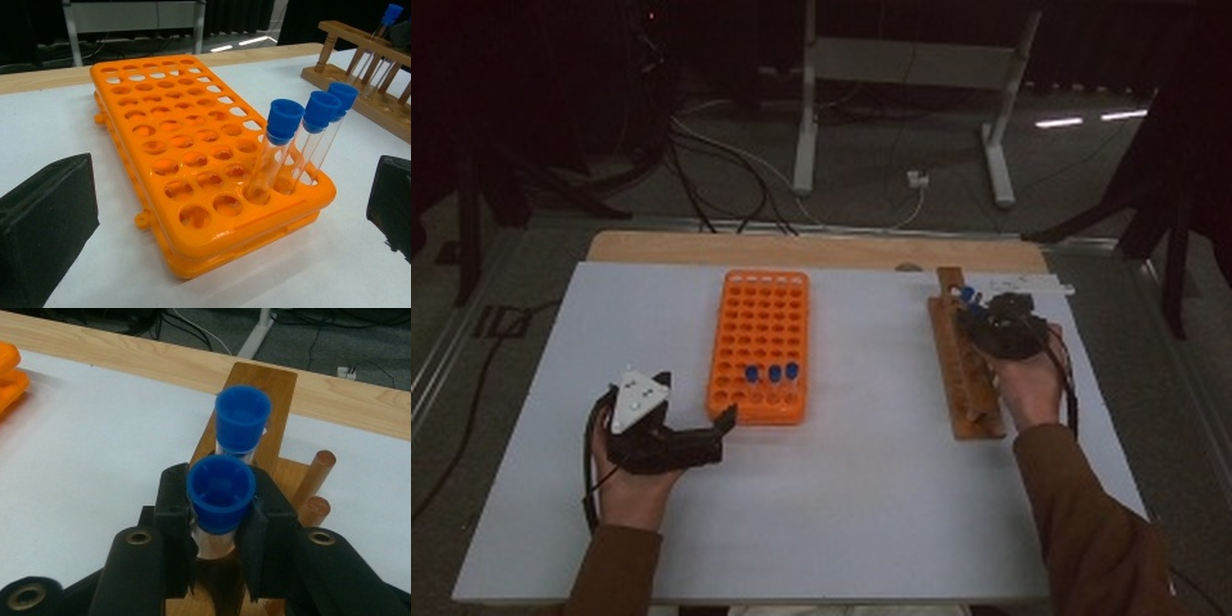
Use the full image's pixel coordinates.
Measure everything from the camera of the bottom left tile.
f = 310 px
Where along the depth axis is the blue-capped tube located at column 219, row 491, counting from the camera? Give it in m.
0.086
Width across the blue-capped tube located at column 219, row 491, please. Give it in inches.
0.6
